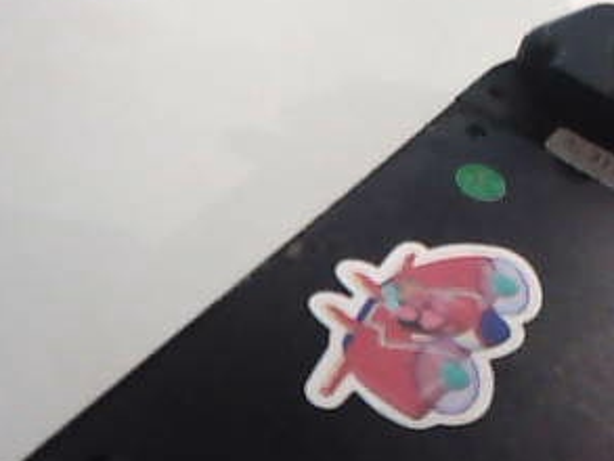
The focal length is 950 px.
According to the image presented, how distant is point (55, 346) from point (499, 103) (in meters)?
0.104

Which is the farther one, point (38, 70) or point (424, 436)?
point (38, 70)

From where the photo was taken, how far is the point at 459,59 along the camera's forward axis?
0.251 meters

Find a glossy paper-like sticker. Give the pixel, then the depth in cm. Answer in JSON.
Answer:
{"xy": [426, 330], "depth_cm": 15.9}

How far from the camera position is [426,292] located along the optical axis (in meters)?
0.164

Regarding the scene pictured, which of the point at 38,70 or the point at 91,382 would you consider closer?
the point at 91,382

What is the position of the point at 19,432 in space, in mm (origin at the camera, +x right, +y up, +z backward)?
(-47, -33, -159)

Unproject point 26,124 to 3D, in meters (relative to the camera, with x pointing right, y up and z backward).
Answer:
(-0.058, 0.022, -0.197)

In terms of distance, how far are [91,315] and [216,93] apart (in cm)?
6.7

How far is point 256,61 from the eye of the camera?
0.228m

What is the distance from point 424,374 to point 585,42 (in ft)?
0.310

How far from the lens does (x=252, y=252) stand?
0.637 feet

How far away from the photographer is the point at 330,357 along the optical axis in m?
0.150

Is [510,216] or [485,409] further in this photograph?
[510,216]

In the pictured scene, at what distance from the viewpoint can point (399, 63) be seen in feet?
0.798

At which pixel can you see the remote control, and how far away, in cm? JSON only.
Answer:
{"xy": [522, 428], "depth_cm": 15.1}

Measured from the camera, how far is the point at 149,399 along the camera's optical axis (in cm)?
13.7

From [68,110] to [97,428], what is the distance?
92mm

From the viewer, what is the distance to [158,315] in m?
0.179
